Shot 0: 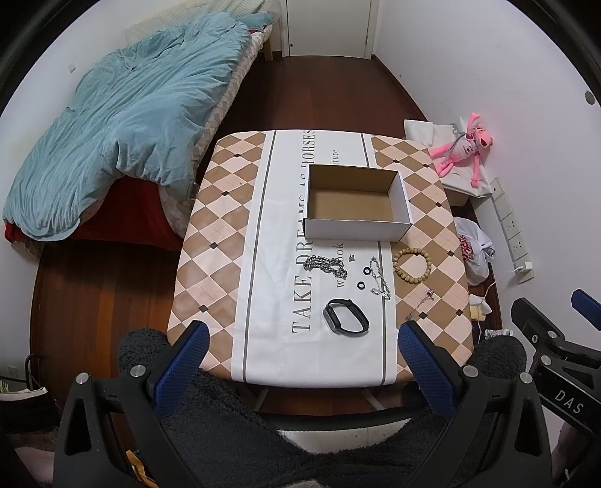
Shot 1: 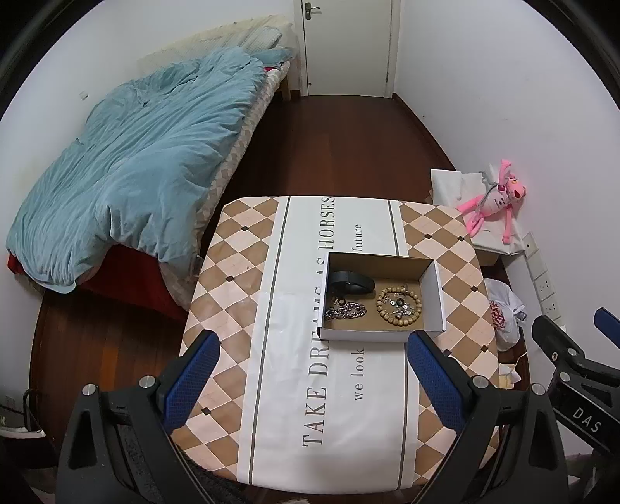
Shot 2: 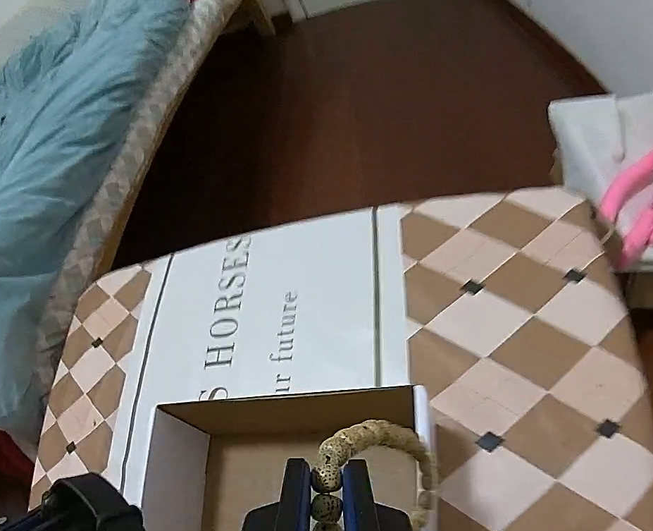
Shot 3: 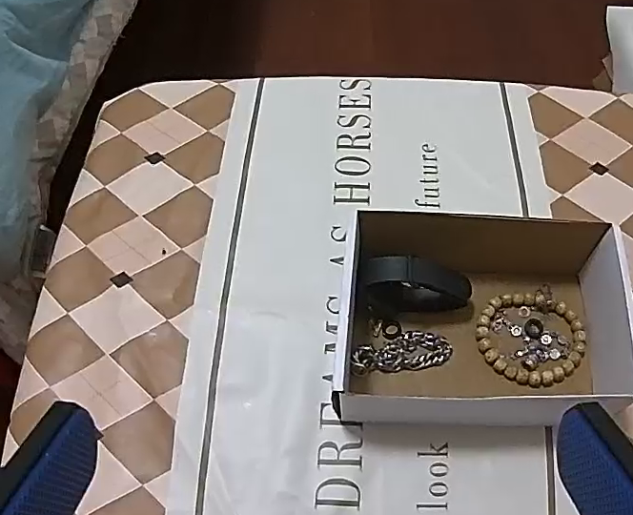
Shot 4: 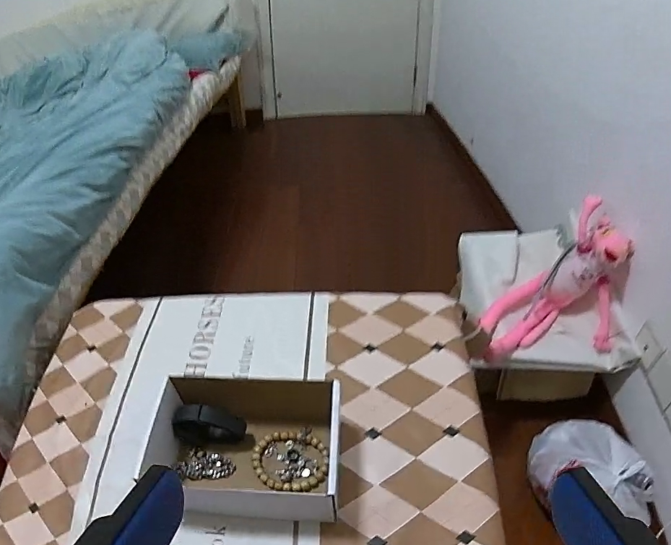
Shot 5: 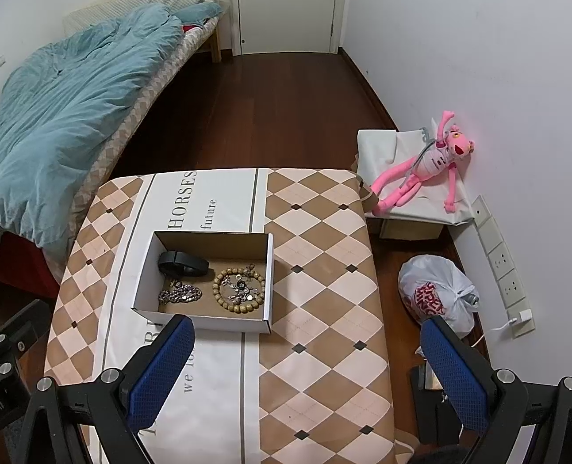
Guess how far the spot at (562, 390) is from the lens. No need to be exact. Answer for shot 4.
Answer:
About 87 cm
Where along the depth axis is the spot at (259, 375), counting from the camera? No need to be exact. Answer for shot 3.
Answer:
About 39 cm
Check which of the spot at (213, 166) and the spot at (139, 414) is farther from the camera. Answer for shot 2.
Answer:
The spot at (213, 166)
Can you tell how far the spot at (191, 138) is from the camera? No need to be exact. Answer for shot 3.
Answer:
About 50 cm
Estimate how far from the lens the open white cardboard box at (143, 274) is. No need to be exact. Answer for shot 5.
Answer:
About 34 cm
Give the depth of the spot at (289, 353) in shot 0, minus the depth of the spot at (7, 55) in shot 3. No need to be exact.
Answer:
-10 cm
